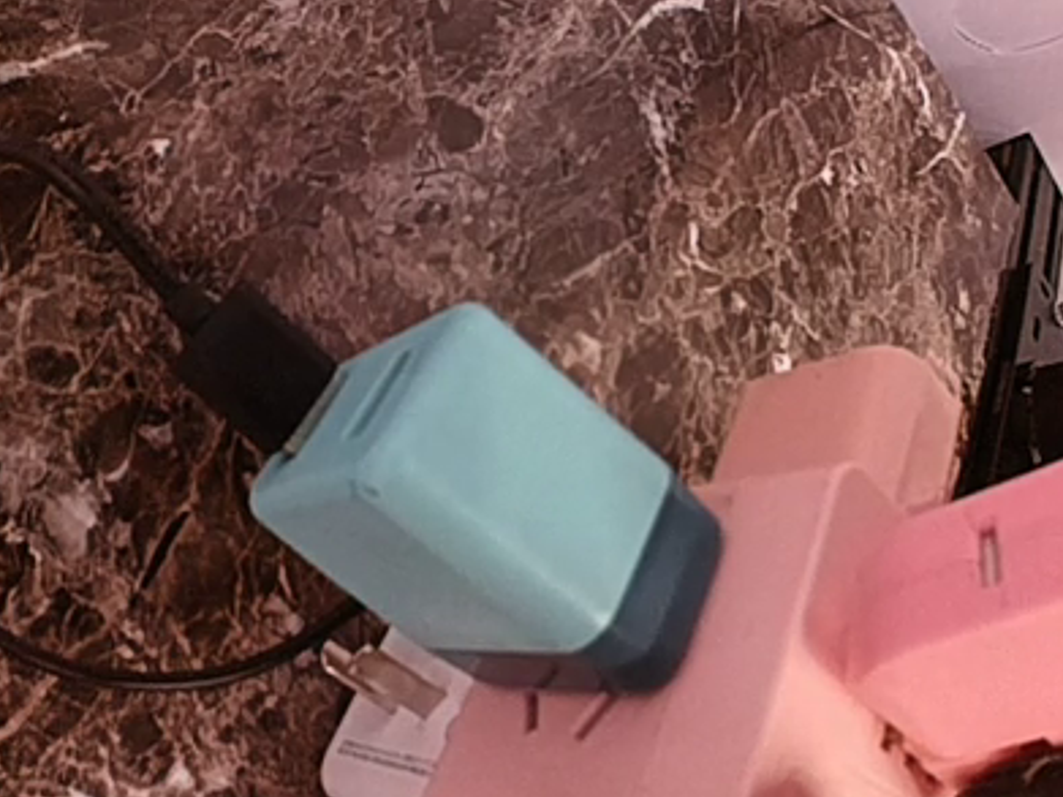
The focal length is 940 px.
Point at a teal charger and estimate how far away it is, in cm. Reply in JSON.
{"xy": [458, 485], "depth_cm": 9.0}
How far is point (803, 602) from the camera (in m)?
0.101
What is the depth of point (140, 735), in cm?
14.5
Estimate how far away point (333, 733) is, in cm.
17.2
